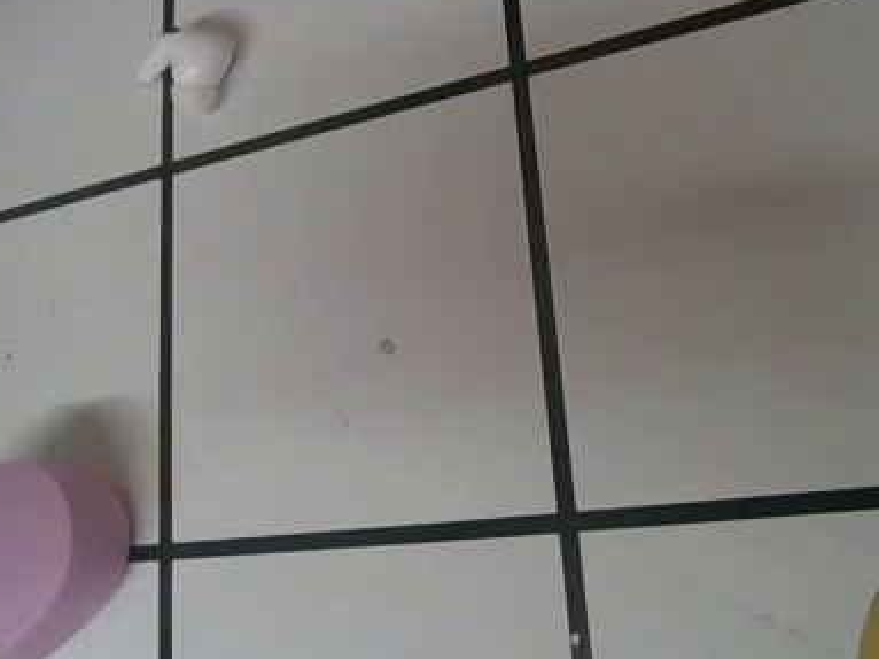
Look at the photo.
<question>Would a person carrying the tile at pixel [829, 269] over to the white earbud have to move it toward the right or the left side of the photo?</question>
<answer>Left</answer>
<question>in the photo, does the white earbud have to go down or up to get to the tile?</question>
<answer>Down</answer>
